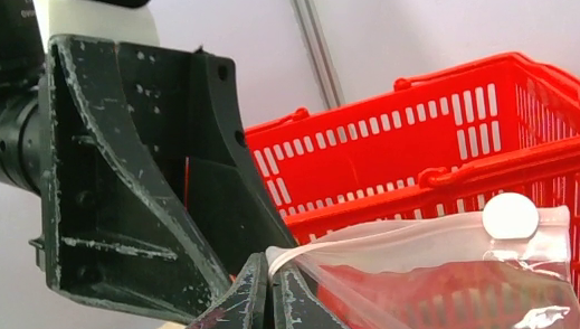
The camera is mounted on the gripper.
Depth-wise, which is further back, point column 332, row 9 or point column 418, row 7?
point column 332, row 9

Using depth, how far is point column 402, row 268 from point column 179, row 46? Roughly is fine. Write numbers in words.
twenty-nine inches

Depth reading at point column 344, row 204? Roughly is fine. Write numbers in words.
sixteen inches

